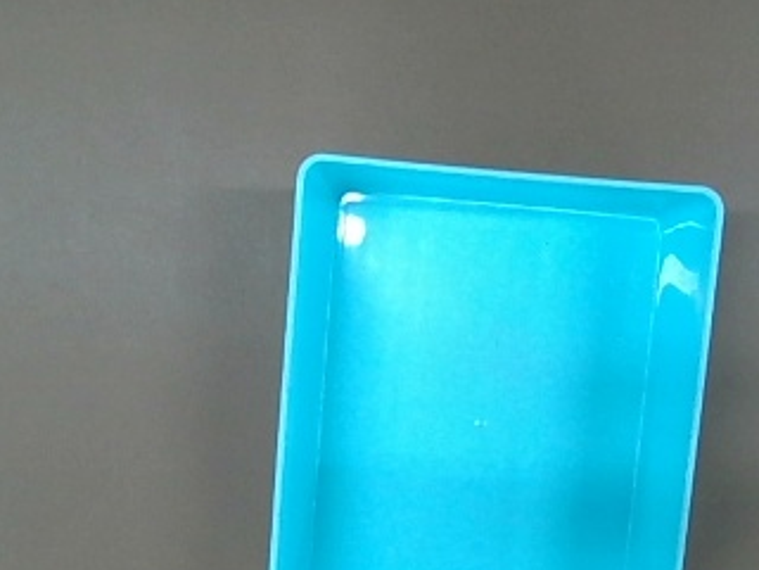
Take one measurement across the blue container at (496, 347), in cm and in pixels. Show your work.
Real span: about 24.6 cm
Edge pixels: (280, 425), (691, 460)
Span in the image = sqrt((691 - 280)^2 + (460 - 425)^2) = 412 px
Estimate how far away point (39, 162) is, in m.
0.614
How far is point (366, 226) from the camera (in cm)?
61.9
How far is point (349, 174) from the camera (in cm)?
55.1
